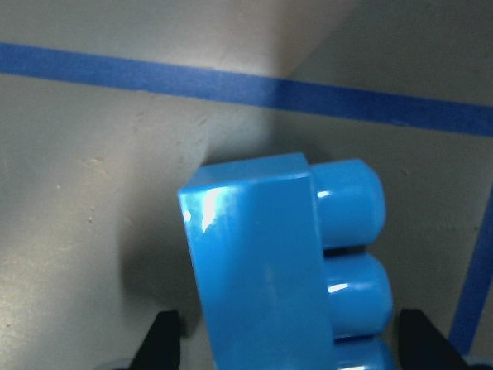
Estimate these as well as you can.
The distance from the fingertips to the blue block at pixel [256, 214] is 7.5 centimeters.
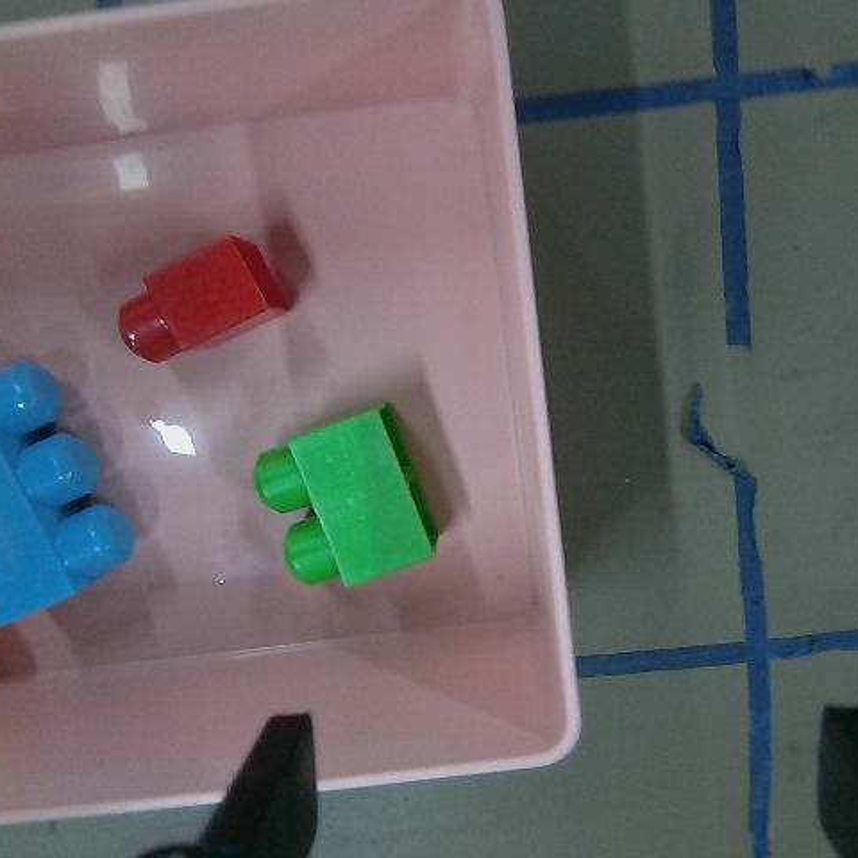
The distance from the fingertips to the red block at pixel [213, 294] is 21.9 centimeters.
